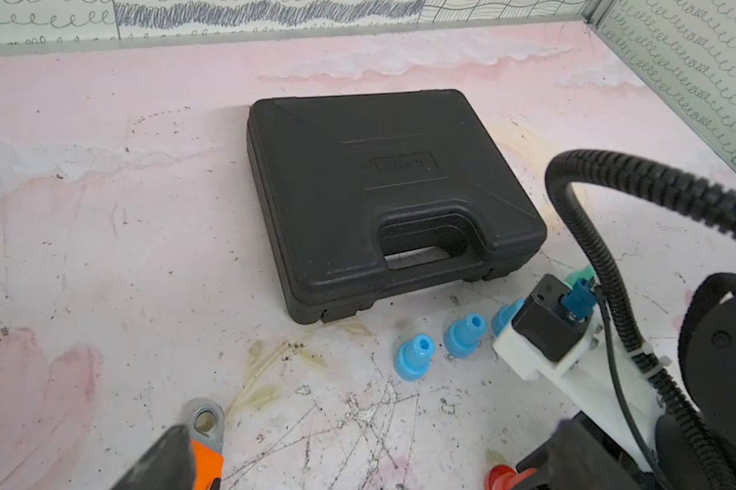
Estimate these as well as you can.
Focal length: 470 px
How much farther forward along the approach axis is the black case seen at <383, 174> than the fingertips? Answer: About 29.6 centimetres.
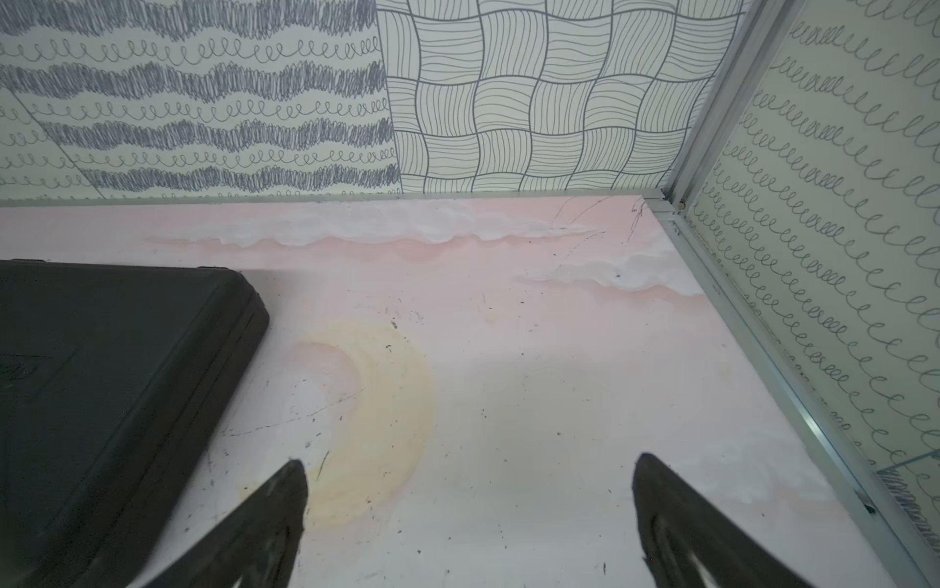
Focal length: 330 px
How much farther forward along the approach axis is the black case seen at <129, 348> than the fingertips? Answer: About 10.6 centimetres.
